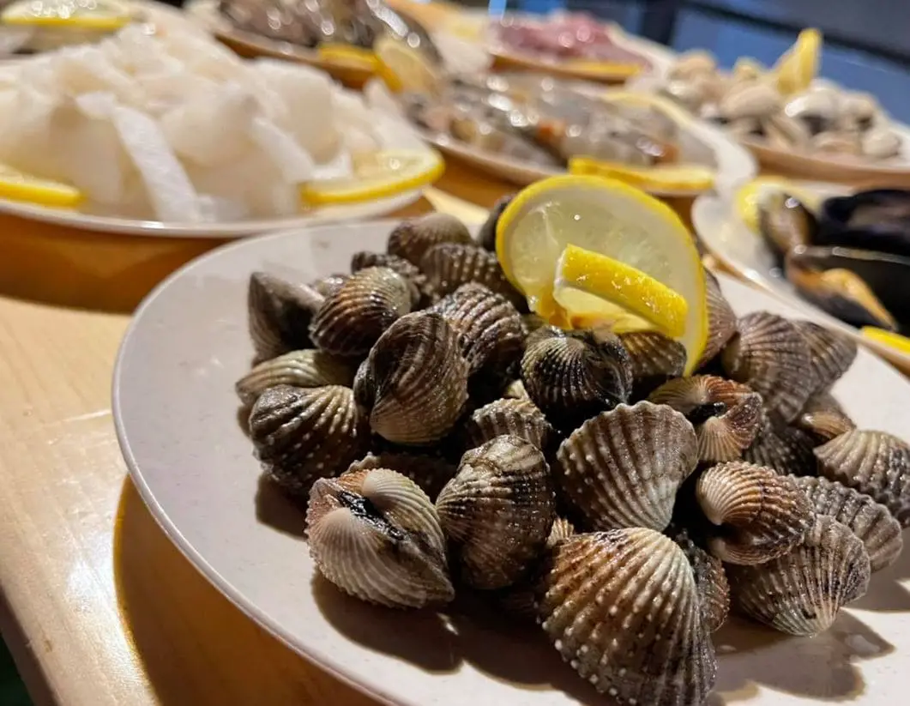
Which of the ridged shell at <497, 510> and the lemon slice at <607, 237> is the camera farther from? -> the lemon slice
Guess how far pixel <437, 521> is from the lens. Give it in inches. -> ~11.2in
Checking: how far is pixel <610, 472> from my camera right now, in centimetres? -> ~29.2cm
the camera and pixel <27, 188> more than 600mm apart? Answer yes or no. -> no
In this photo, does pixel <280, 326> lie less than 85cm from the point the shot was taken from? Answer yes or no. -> yes
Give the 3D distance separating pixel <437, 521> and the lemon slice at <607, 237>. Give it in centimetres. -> ~10.4cm
